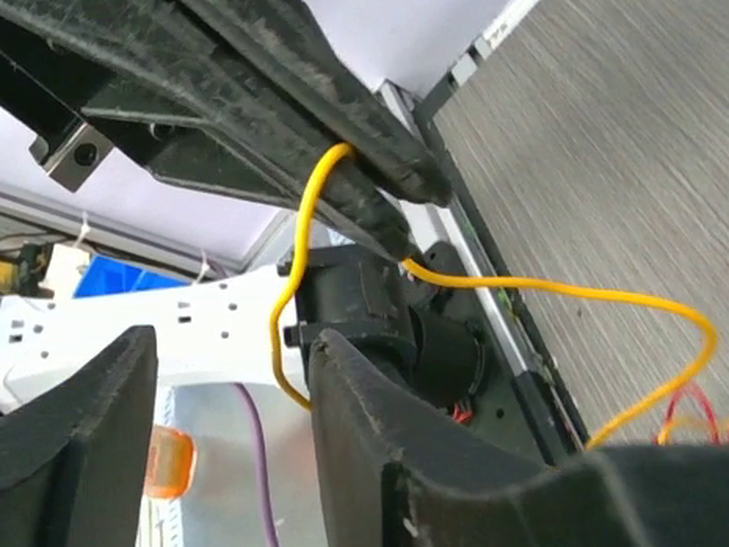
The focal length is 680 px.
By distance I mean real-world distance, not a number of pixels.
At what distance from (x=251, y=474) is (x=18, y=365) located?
1.140ft

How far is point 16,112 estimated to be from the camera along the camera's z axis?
147 millimetres

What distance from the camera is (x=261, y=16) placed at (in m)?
0.102

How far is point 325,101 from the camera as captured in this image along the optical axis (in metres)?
0.105

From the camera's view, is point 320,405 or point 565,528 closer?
point 565,528

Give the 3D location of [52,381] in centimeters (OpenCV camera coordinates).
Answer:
(-18.4, 6.5, 37.8)

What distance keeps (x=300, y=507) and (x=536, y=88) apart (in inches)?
15.45

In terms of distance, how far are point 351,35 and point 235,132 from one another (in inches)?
22.05

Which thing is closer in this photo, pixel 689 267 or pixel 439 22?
pixel 689 267

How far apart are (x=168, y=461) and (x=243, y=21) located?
67.6 cm

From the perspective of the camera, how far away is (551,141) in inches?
19.67

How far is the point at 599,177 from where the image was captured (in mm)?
459

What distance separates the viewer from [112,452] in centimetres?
9.7

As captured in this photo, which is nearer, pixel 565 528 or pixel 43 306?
pixel 565 528

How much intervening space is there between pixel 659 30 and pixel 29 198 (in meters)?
0.566

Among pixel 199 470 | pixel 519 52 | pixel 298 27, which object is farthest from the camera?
pixel 199 470

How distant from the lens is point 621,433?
16.01 inches

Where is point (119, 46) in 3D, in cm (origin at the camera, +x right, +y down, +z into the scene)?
(-3.9, -3.6, 10.2)

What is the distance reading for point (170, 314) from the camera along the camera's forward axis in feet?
1.276

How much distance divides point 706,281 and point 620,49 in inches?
6.84

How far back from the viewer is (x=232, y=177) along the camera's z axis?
14.4cm

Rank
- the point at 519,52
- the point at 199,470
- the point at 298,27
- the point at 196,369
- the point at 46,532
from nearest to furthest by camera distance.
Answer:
1. the point at 46,532
2. the point at 298,27
3. the point at 196,369
4. the point at 519,52
5. the point at 199,470

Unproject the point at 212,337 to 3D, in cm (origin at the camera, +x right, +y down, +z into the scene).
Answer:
(-8.8, 3.7, 38.3)
